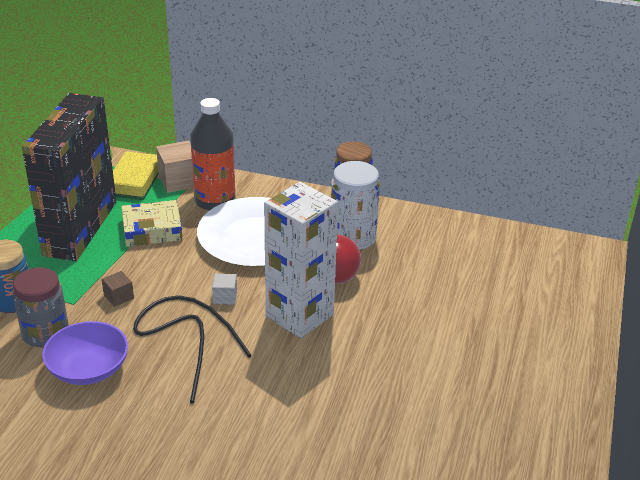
Report the depth value at the box at (70, 175). Answer in feet. Number only.
4.8
The block at (117, 288) and the cube at (175, 166): which of them is farther from the lens?
cube
What distance separates the point at (227, 28) from the camera? Answer in feet. Number only.
6.4
So how far away from us is the point at (314, 233) in this picture? Answer in feet. Number only.
4.3
From the camera, how far is the point at (85, 160)? Answer in feet. Number only.
5.0
